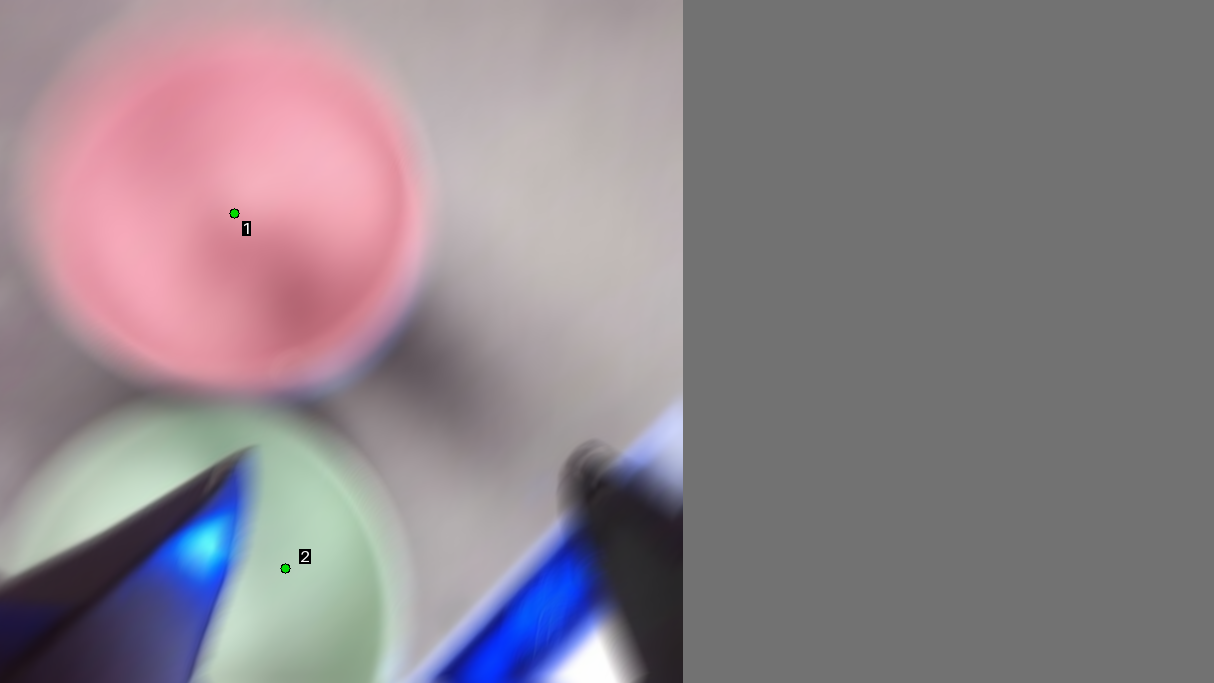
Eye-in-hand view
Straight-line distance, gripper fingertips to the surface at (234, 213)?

Something like 9.0 inches.

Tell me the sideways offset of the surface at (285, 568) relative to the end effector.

Something like 2.3 inches to the left.

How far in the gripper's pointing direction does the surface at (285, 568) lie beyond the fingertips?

Around 5.3 inches forward.

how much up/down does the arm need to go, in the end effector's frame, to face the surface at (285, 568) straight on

The surface at (285, 568) is 5.3 inches down.

